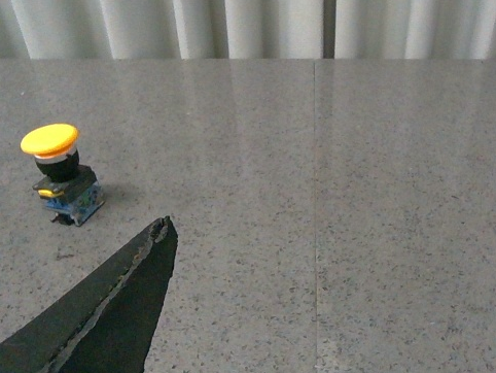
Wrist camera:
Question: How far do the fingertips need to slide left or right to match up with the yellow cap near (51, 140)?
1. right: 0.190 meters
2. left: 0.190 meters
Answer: 2. left: 0.190 meters

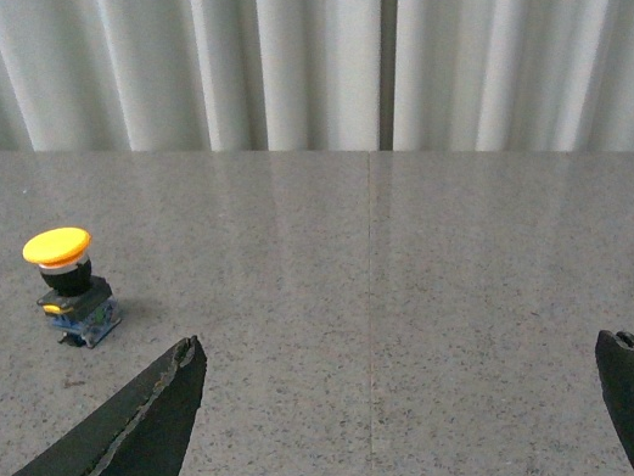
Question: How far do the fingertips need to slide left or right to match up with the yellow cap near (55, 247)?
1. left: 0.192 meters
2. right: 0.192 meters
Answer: 1. left: 0.192 meters

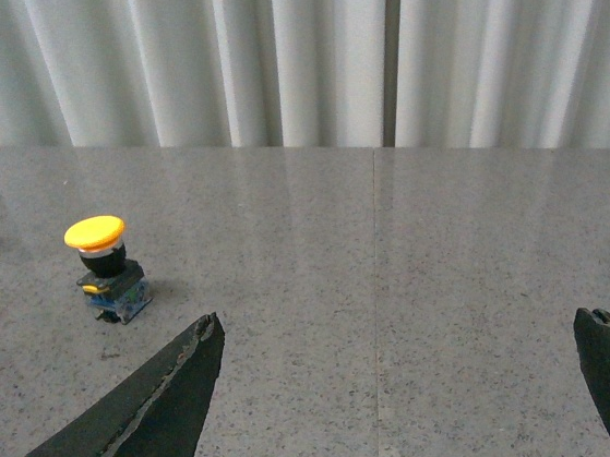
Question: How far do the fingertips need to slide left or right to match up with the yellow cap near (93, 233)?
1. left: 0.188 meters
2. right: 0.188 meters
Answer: 1. left: 0.188 meters

